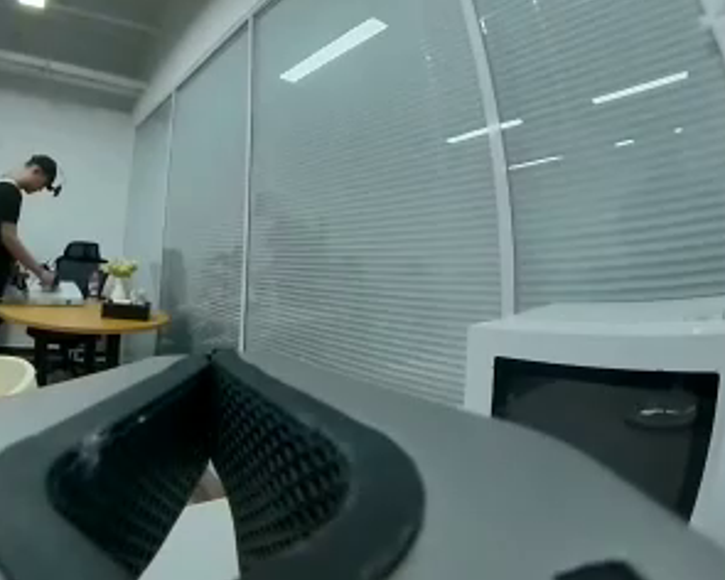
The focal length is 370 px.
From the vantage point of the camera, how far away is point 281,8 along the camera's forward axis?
1.335 meters

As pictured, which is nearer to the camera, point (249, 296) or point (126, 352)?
point (249, 296)

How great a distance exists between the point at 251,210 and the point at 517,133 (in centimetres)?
108.6

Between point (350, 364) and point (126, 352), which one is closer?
point (350, 364)

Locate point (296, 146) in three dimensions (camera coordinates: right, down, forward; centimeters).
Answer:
(-22.8, -53.2, 132.6)

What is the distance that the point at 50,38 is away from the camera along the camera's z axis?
205.5cm

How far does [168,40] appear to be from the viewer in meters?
2.249

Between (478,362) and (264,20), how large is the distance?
67.35 inches

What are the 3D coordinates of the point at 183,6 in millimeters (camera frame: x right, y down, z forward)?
(-1239, -2148, 2047)

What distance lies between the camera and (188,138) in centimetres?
199.6

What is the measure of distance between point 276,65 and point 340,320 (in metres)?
1.086

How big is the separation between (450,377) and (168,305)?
5.943 ft

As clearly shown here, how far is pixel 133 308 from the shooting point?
1.682m

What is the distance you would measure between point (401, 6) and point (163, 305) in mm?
2127

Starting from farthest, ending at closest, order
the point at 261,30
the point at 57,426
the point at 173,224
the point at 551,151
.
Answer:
the point at 173,224
the point at 261,30
the point at 551,151
the point at 57,426

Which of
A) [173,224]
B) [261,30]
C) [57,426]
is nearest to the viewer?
[57,426]

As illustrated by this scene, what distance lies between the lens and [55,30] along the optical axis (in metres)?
2.071

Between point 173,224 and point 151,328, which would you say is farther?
point 173,224

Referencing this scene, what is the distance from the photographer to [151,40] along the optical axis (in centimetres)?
253.9

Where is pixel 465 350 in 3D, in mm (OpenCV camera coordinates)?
(245, 144, 964)

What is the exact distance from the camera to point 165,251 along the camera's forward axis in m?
2.188

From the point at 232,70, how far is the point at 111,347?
1643 millimetres

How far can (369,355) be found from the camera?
1.155 meters
